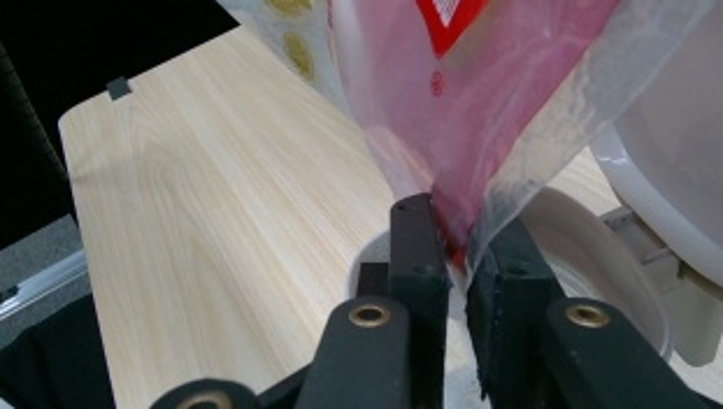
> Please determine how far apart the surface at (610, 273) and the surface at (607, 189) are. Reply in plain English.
Around 157mm.
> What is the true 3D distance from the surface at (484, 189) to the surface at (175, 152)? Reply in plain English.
Around 382mm, point to point.
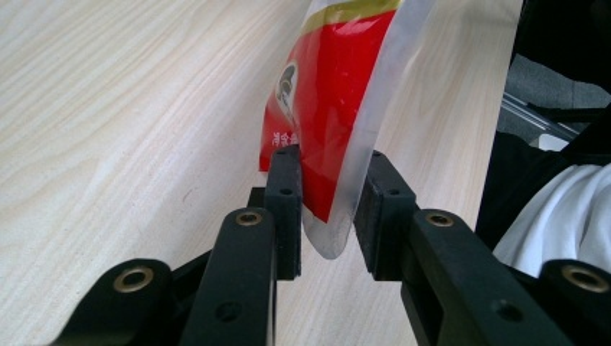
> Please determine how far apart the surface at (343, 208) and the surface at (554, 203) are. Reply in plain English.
Around 321mm.
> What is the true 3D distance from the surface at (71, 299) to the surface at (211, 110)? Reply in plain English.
Around 135mm, point to point.
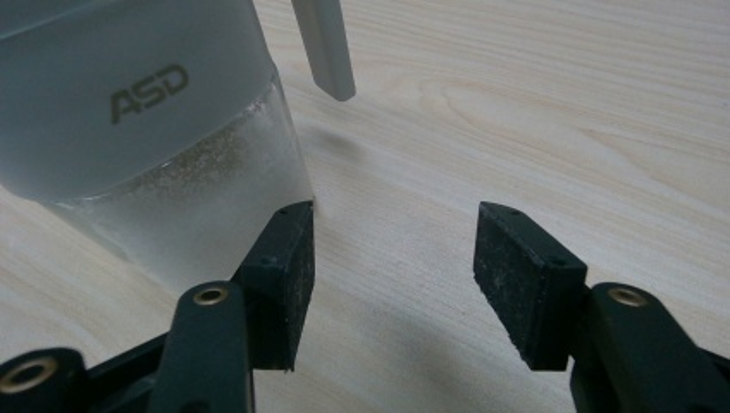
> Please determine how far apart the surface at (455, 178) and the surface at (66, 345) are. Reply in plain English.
Around 165mm.
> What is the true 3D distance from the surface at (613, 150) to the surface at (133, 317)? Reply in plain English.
Around 215mm, point to point.
